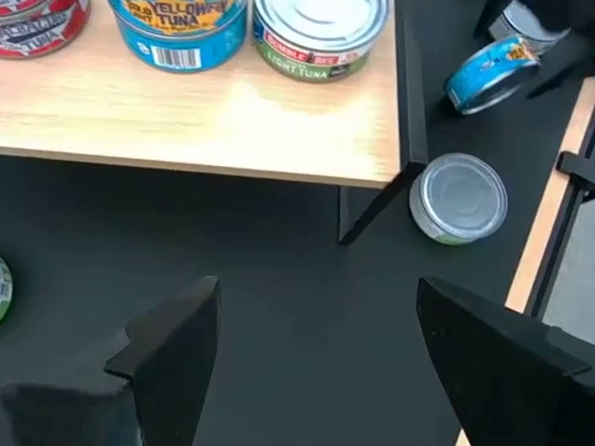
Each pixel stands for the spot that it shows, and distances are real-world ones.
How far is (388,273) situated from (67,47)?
1.041ft

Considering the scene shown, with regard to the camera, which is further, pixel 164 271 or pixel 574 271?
pixel 574 271

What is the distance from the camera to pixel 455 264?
40.3 centimetres

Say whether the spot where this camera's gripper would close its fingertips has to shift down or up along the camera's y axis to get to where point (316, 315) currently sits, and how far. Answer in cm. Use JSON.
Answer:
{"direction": "down", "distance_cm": 6.4}

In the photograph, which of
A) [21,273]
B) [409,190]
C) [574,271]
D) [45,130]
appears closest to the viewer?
[45,130]

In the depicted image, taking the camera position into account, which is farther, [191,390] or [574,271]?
[574,271]

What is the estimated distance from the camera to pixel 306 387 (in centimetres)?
35.0

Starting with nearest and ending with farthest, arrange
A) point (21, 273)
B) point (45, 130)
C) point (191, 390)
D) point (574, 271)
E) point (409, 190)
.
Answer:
point (191, 390)
point (45, 130)
point (21, 273)
point (409, 190)
point (574, 271)

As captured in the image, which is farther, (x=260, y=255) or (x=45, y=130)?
(x=260, y=255)

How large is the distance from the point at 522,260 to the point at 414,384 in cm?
17.0

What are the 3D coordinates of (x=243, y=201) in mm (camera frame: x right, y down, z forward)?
(-53, -21, 390)

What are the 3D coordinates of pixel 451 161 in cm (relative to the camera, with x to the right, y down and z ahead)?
(15.1, -6.0, 40.2)

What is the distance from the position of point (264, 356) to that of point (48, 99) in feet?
0.84

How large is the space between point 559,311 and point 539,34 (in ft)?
3.63

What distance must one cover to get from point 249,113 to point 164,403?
8.27 inches

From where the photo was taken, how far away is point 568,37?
506mm

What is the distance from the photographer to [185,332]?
7.8cm

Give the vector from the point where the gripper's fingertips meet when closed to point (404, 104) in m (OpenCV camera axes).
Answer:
(0.059, -0.090, 0.132)

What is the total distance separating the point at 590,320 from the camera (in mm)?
1298

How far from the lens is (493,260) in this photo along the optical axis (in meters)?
0.41

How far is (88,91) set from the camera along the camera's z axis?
242 millimetres

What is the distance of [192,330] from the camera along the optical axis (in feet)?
0.27

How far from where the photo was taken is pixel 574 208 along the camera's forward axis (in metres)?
0.44

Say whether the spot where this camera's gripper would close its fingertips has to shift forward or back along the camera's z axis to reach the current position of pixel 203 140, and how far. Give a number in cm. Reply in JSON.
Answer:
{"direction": "forward", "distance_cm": 13.4}

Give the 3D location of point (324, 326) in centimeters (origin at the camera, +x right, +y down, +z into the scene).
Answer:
(2.4, 9.4, 36.8)

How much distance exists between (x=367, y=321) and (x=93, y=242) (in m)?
0.26

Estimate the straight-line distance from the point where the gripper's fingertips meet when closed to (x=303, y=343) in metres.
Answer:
0.27
